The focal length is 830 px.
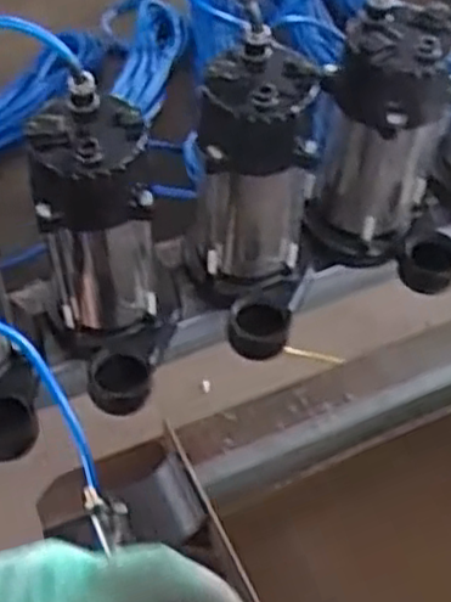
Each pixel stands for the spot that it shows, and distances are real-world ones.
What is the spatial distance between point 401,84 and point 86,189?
27.5cm

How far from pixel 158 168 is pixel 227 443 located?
29.8cm

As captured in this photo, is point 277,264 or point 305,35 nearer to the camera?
point 277,264

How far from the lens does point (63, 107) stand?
607 millimetres

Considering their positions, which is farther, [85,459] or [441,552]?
[441,552]

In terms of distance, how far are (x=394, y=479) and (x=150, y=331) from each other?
0.929ft

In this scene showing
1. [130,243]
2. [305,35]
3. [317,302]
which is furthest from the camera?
[305,35]

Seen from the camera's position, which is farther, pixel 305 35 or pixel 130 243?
pixel 305 35

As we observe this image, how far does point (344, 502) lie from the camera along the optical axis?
813 mm

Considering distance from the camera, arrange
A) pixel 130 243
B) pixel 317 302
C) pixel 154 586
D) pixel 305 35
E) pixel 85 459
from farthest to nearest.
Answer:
pixel 305 35 > pixel 317 302 > pixel 130 243 > pixel 85 459 > pixel 154 586

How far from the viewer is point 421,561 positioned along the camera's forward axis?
809 mm

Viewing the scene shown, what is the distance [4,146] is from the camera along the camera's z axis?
0.873 metres

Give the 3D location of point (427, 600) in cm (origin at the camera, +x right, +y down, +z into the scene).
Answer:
(18.6, 27.8, 80.1)

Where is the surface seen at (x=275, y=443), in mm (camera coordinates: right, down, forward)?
(41, 120, 715)

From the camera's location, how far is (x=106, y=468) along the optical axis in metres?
0.705

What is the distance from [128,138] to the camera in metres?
0.597

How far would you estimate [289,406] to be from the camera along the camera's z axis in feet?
2.380

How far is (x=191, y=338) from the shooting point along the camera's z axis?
0.807 metres

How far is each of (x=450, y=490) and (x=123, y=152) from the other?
46.3 cm

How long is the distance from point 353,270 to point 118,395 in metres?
0.273

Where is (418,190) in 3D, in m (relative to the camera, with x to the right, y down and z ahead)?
(0.188, -0.109, 0.826)

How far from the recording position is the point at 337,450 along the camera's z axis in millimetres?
806

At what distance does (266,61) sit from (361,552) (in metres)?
0.464
